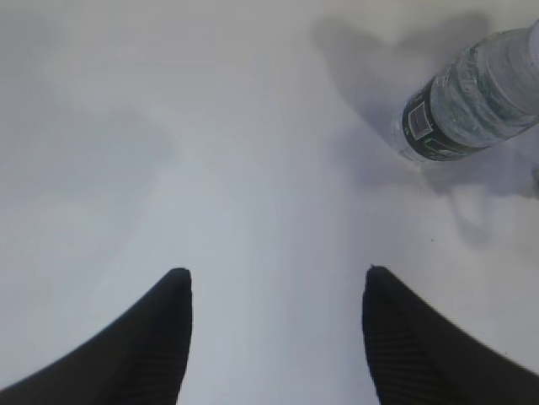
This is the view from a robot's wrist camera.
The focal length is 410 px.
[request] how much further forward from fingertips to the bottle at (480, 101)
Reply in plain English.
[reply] The remaining forward travel before the fingers are even with the bottle at (480, 101) is 5.1 inches.
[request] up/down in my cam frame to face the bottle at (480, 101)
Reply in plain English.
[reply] In this camera frame, the fingers aim at the bottle at (480, 101) once they move up.
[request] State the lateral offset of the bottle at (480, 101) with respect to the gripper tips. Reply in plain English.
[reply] I need to move sideways to line up with the bottle at (480, 101), and the move is 4.4 inches to the right.
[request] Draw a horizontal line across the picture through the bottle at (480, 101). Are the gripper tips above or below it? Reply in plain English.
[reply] In the picture, the gripper tips are below the bottle at (480, 101).
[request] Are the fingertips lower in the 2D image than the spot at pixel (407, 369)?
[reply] No.
